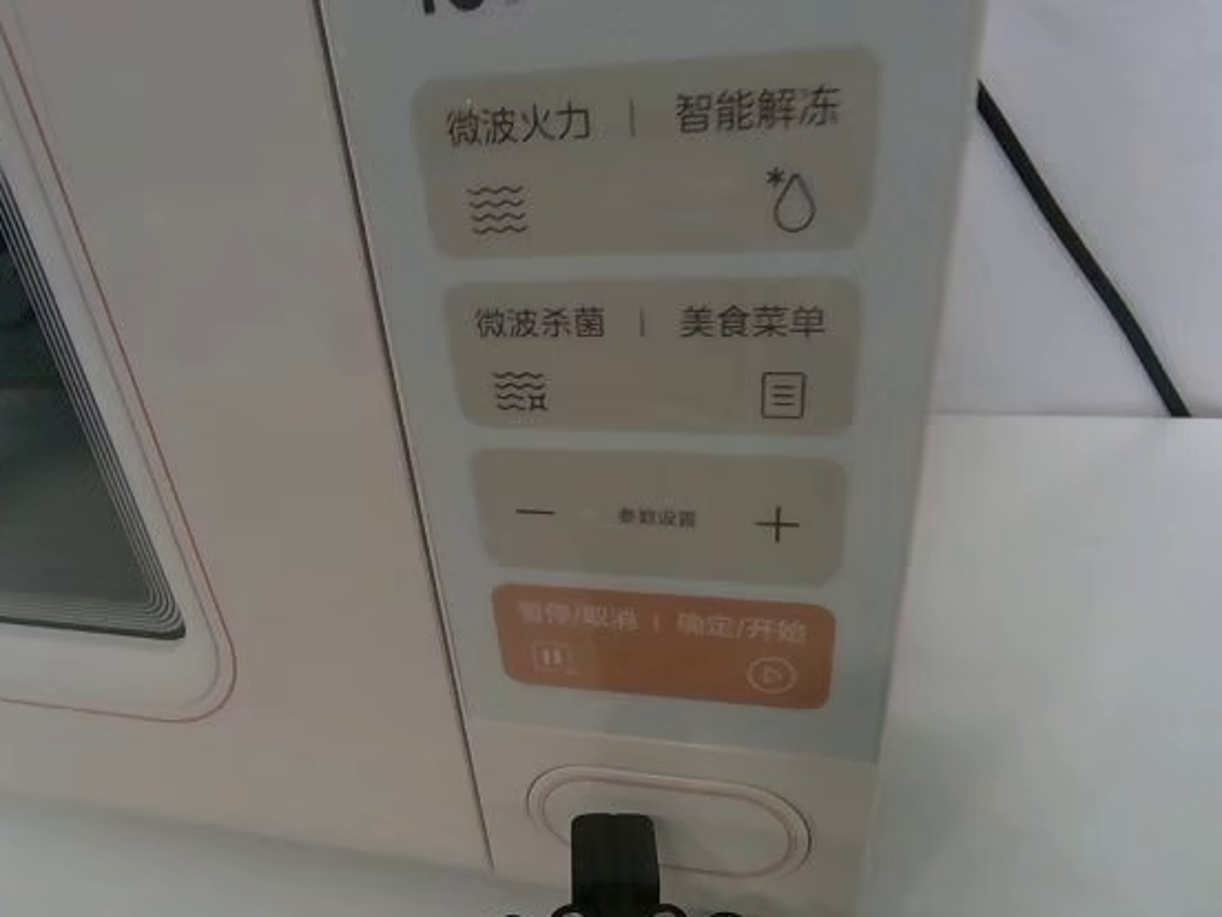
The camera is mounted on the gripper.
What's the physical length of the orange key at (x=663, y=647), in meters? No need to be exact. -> about 0.06 m
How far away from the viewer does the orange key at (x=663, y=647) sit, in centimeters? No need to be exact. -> about 15 cm
